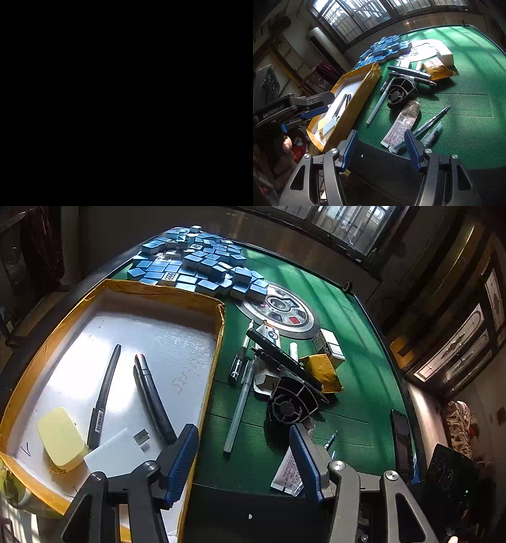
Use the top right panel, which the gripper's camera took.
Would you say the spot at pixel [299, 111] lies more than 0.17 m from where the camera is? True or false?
False
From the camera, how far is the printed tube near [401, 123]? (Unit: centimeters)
It's roughly 16.6 cm from the lens.
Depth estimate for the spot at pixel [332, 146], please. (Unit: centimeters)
Close to 18.5 cm.
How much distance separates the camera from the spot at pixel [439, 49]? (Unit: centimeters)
The camera is 20.1 cm from the spot at pixel [439, 49].
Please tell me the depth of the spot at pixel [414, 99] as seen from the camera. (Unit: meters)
That's 0.173 m.
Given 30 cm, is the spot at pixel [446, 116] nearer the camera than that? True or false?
True
